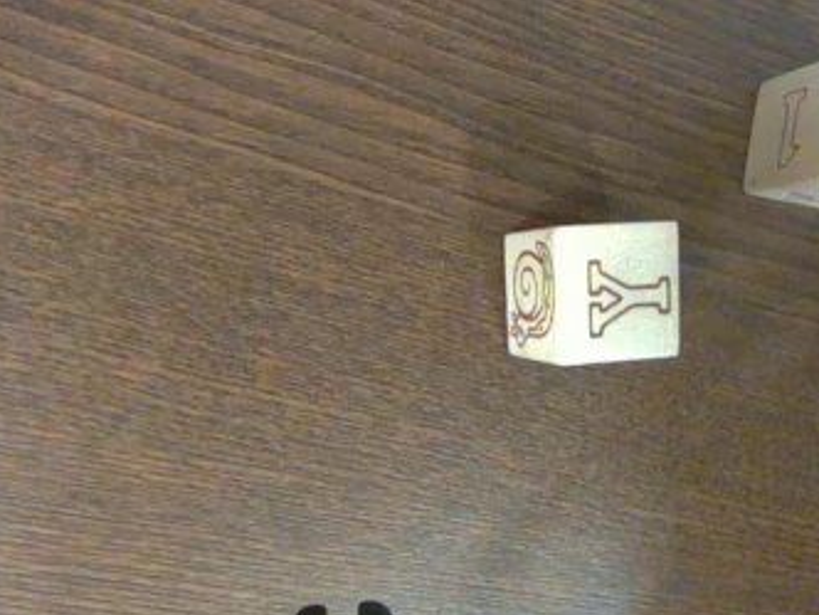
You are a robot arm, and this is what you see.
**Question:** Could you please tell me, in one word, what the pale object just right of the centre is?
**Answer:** Block

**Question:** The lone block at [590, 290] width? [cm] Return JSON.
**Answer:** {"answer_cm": 3.9}

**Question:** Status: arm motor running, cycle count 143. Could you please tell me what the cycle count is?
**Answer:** The cycle count is 143.

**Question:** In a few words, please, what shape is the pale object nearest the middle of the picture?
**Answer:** A cube

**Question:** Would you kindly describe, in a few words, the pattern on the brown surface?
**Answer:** Streaky wood grain

